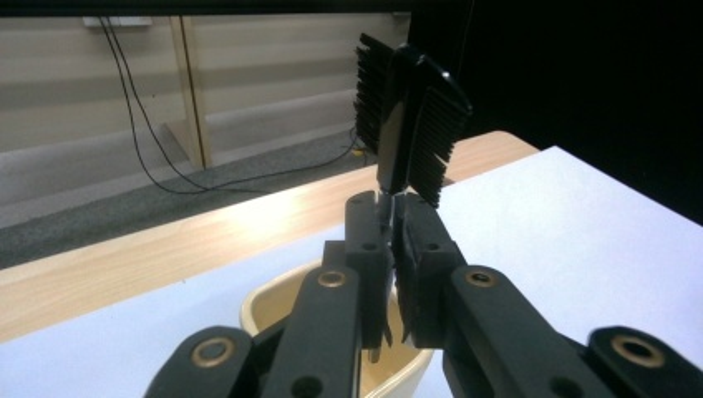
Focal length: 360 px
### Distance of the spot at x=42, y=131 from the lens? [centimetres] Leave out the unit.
104.9

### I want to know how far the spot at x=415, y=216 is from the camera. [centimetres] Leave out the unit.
9.4

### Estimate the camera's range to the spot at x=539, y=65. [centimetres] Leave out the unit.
112.6

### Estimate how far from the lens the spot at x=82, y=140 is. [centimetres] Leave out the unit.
112.7

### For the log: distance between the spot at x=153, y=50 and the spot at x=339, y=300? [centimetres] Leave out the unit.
130.8

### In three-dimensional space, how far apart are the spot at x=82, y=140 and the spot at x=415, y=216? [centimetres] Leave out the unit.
136.3

